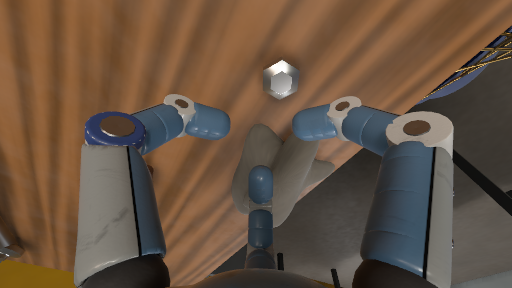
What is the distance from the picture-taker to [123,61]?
20.5 cm

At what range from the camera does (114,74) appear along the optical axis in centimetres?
21.4

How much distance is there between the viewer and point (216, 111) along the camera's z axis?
0.352 ft

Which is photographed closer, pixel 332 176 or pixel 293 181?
pixel 293 181

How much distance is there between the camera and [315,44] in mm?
188

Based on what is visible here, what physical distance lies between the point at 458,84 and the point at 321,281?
3.011 meters

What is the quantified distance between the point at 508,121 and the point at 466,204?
830 mm

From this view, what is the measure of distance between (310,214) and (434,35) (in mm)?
1758

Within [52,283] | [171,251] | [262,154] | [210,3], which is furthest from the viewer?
[52,283]

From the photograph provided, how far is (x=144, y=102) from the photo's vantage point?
9.20 inches

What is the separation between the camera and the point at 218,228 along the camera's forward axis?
0.414m

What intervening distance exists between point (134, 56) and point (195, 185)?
205 millimetres

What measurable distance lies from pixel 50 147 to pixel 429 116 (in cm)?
42.0

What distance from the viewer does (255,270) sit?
3.5 centimetres

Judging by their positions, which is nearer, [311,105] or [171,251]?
[311,105]

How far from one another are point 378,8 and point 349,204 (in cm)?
173.0

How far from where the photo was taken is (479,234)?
1.858 m

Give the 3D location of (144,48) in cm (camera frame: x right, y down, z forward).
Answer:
(-11.2, -9.6, 19.6)

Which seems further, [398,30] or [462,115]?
[462,115]

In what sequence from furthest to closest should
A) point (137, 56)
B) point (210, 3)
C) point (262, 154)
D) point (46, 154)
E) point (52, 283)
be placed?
1. point (52, 283)
2. point (46, 154)
3. point (262, 154)
4. point (137, 56)
5. point (210, 3)

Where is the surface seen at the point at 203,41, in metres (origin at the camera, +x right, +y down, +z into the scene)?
(-0.051, -0.100, 0.190)

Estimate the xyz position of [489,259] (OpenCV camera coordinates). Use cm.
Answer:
(260.4, 128.8, 217.7)

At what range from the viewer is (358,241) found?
202.3 cm
